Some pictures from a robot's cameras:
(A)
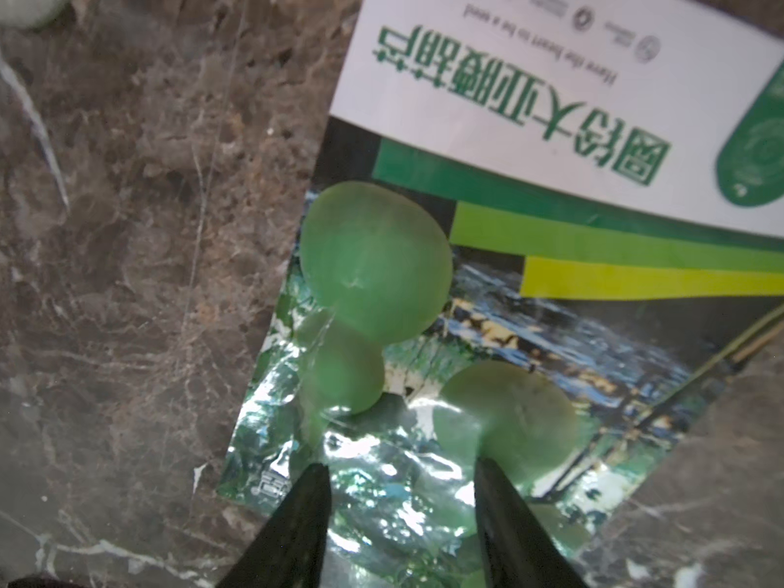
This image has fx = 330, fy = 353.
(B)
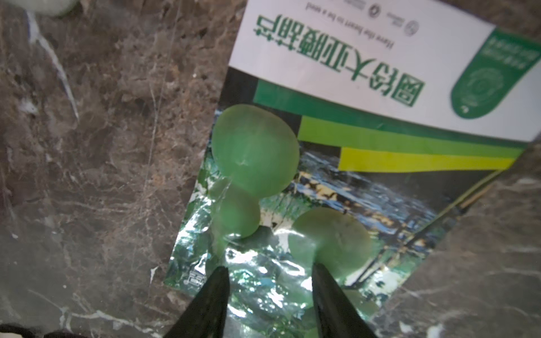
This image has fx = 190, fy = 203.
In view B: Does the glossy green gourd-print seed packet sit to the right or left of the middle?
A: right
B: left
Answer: A
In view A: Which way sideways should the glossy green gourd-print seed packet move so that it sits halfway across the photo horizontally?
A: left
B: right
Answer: A
